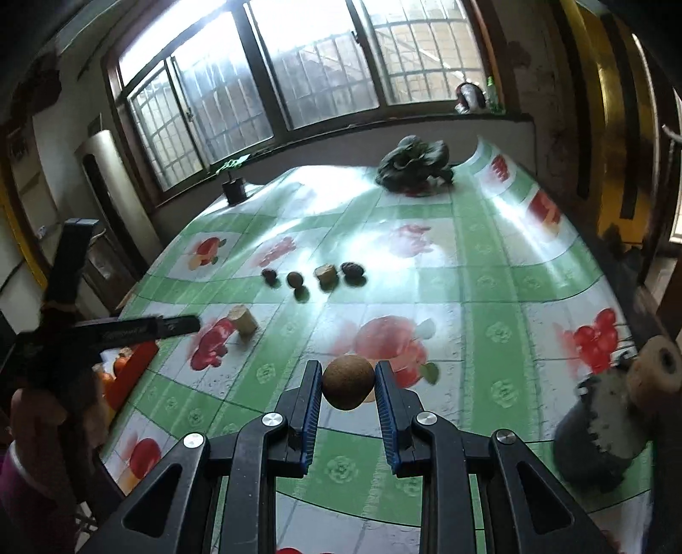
> Range to pixel (183, 377)? Tell me briefly.
Roughly 26 cm from the viewpoint.
> Find which of pixel (293, 393) and pixel (192, 387) lies farther from the camera. Tell me briefly.
The more distant is pixel (192, 387).
> Find the distance between pixel (417, 216) and the camera. Tell me briefly.
The camera is 40 cm from pixel (417, 216).
> Can you tell me which is farther away, pixel (356, 154) or pixel (401, 317)? Tell me briefly.
Pixel (356, 154) is farther.
> depth from camera for pixel (475, 420)
Tell me briefly.
It's roughly 15 cm from the lens.
> For the log: distance between pixel (183, 377) and pixel (356, 154)? Tell me briefly.
It comes to 131 cm.
